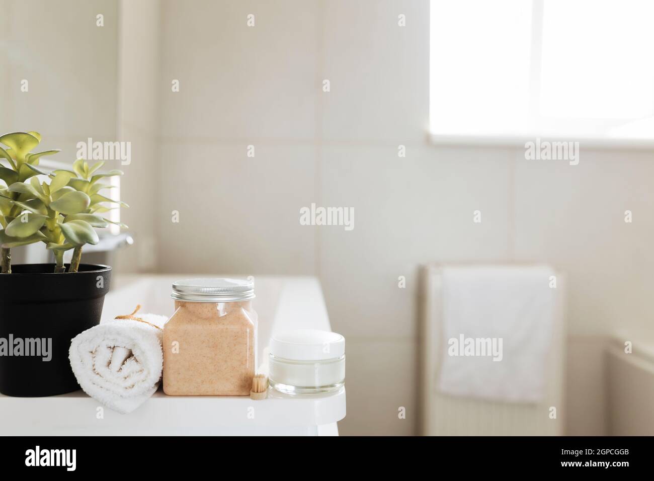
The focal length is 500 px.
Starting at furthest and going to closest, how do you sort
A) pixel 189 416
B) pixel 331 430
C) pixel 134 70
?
1. pixel 134 70
2. pixel 331 430
3. pixel 189 416

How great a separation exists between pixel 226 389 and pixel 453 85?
4.66 feet

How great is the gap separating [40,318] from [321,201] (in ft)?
3.75

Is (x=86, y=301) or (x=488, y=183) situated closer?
(x=86, y=301)

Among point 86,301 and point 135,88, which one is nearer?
point 86,301

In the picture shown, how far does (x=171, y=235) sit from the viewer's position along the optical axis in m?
1.52

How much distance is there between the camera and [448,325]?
56.0 inches

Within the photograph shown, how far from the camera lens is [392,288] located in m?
1.55

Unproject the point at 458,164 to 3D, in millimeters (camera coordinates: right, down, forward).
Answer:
(403, -233, 1544)

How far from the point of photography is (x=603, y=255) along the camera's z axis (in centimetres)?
158

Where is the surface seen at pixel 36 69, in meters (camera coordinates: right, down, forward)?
(-0.48, -0.28, 0.83)

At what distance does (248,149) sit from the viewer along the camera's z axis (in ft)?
4.97

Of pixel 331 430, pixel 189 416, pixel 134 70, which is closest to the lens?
pixel 189 416

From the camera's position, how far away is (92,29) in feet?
3.41

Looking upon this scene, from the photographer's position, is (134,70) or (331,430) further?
(134,70)

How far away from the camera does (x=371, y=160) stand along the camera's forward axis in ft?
5.02

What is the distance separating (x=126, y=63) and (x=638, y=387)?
5.26 ft

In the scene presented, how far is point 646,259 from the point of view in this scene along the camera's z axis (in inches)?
62.4

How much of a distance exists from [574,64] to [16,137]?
65.9 inches

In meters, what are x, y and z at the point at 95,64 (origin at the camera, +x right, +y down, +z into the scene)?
(-0.48, -0.37, 1.06)

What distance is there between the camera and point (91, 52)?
1.04 m

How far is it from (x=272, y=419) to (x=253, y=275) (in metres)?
1.08

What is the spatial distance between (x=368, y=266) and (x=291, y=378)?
1.10 meters
